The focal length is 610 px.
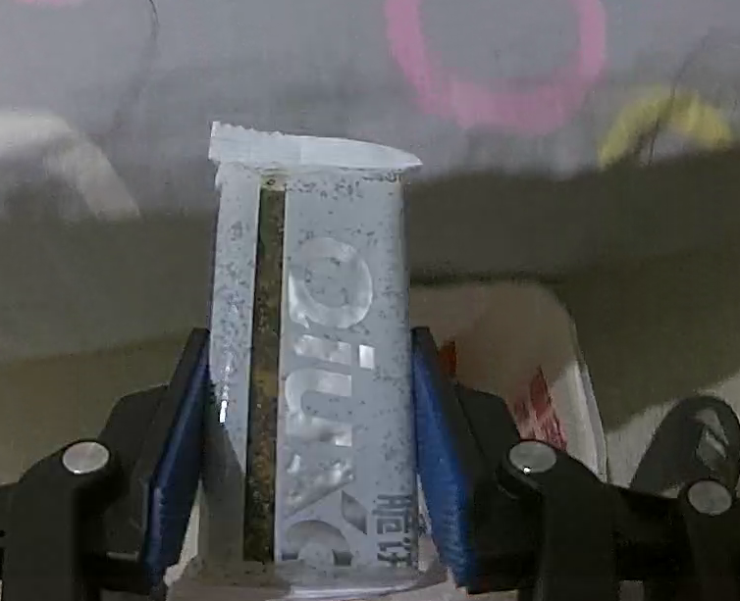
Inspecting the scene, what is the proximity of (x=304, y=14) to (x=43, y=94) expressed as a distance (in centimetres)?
10.4

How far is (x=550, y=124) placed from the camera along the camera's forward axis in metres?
0.216

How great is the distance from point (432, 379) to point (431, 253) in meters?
0.249

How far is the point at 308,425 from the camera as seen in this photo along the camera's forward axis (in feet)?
0.342

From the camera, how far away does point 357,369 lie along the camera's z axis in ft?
0.358

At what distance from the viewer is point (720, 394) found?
0.644 metres

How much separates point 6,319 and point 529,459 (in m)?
0.258

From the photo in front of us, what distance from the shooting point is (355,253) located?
0.119m

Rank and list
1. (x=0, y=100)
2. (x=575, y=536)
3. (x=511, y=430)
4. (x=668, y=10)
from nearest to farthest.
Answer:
(x=575, y=536), (x=511, y=430), (x=0, y=100), (x=668, y=10)

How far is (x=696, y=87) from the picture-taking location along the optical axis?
9.12 inches

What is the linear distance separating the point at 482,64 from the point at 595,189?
0.262 feet

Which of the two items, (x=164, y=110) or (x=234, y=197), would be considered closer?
(x=234, y=197)

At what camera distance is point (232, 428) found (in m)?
0.103

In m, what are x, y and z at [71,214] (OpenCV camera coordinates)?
(-0.108, -0.029, 0.198)

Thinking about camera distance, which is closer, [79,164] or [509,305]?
[79,164]

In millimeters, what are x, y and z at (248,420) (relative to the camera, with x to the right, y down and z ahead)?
(-21, 22, 104)

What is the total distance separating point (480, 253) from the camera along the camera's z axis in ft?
1.102
